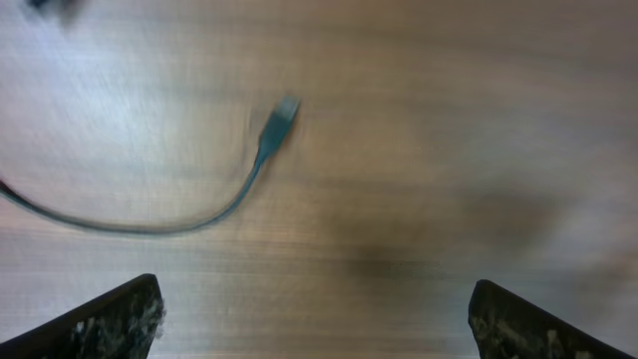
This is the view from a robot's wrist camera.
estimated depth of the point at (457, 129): 23.1 centimetres
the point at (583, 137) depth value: 24.1 centimetres
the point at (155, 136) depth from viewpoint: 21.3 centimetres
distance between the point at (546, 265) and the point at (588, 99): 13.1 centimetres
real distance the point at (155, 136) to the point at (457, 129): 20.9 centimetres
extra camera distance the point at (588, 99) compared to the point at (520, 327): 16.4 centimetres
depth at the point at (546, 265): 25.6 centimetres
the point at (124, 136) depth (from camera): 21.1 centimetres
